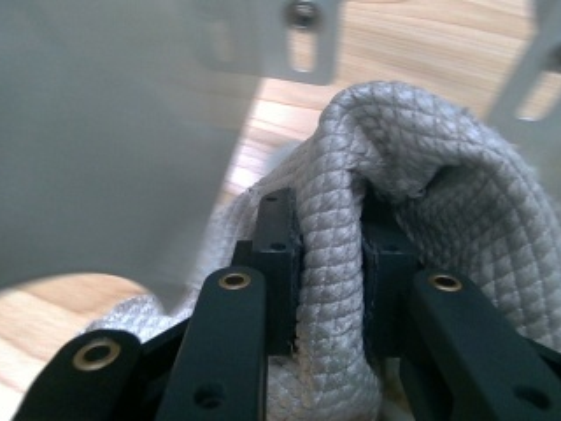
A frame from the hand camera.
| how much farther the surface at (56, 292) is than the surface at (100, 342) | 5.5 cm |
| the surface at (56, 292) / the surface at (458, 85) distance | 15.4 cm |
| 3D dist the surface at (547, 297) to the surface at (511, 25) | 13.0 cm |
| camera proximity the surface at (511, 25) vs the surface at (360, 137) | the surface at (360, 137) |
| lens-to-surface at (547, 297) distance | 7.4 cm |
